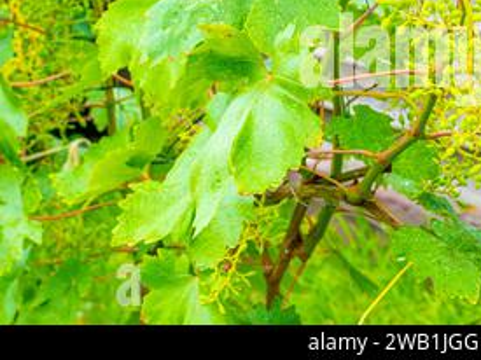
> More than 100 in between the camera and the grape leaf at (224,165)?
no
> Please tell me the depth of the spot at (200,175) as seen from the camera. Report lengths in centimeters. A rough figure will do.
around 114 cm
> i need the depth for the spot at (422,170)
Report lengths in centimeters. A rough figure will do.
around 128 cm
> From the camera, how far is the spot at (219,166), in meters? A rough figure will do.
around 1.13 m
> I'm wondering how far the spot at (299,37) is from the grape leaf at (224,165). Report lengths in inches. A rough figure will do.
around 5 in
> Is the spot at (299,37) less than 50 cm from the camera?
no
